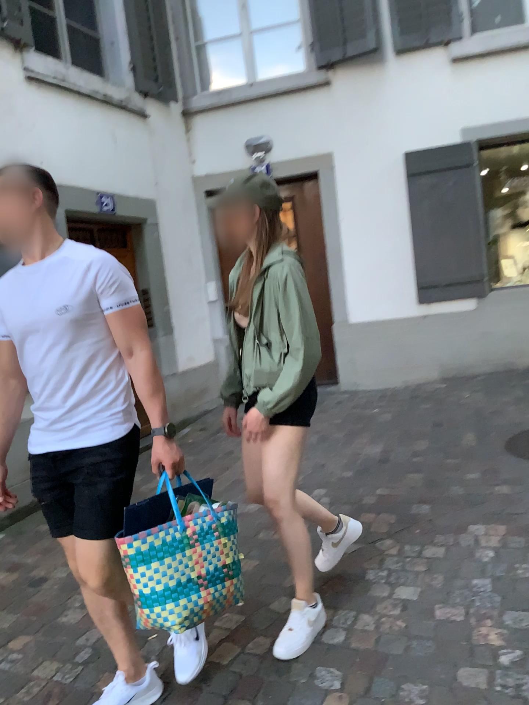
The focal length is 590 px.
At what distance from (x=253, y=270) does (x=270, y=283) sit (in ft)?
0.39

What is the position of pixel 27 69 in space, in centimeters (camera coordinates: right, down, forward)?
(-162, -190, 404)

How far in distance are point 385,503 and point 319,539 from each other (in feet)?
2.41

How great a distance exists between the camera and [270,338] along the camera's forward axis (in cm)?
202

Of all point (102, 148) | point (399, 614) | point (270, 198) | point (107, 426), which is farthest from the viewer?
point (102, 148)

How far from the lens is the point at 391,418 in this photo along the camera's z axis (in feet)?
14.9

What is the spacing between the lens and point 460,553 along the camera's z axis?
8.29ft

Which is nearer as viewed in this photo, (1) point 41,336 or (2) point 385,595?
(1) point 41,336

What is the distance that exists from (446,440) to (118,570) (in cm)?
271

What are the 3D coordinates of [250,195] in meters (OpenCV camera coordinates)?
(-0.04, -0.52, 2.03)

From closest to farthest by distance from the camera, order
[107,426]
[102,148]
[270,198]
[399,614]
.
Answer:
[107,426] < [270,198] < [399,614] < [102,148]

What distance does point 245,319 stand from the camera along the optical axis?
2.14 meters

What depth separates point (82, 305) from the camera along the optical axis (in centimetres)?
175

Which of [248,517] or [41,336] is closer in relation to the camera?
[41,336]

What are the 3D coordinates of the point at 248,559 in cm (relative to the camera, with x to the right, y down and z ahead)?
(-6, 85, 232)

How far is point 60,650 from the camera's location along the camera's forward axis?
227 cm

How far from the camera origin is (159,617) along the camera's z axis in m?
1.64

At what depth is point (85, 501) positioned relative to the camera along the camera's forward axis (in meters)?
1.76

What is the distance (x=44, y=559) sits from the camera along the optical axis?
314 centimetres

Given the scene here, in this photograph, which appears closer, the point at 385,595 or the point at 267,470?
the point at 267,470

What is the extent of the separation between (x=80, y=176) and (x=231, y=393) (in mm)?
2849

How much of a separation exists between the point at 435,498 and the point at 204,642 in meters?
1.54

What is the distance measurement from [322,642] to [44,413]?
4.16 feet
